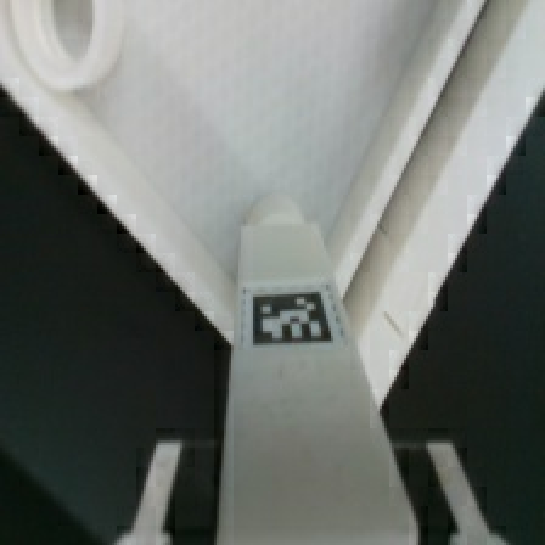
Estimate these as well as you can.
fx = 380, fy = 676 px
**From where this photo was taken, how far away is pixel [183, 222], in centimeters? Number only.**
18.0

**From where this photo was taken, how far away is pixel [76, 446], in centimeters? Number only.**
19.9

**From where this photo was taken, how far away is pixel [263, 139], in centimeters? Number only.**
17.6

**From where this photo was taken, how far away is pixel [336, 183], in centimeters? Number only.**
18.2

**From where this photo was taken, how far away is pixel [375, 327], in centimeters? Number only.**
17.0

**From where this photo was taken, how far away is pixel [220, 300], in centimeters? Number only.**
16.3

